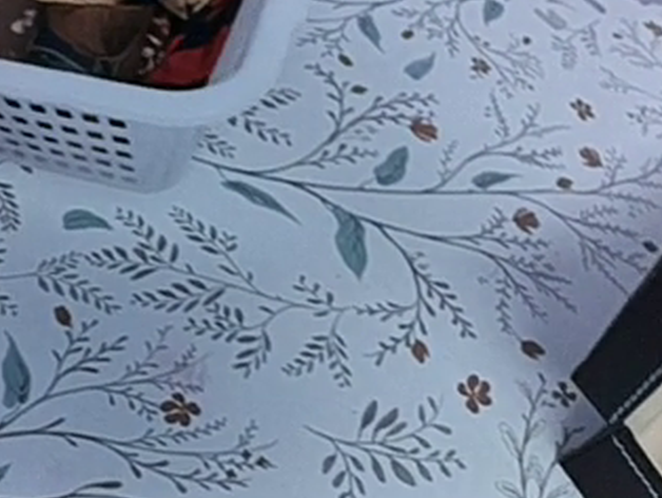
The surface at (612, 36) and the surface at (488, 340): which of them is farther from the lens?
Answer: surface at (612, 36)
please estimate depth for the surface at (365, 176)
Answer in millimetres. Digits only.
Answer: 361
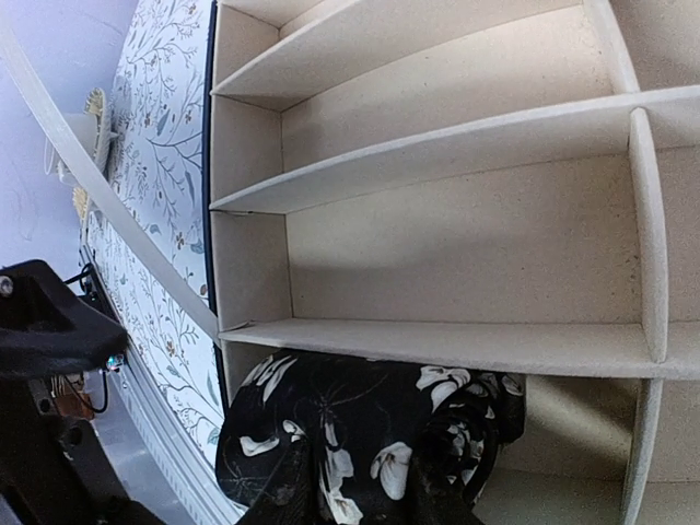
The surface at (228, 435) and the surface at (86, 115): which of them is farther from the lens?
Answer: surface at (86, 115)
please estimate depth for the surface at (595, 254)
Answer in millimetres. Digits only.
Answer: 106
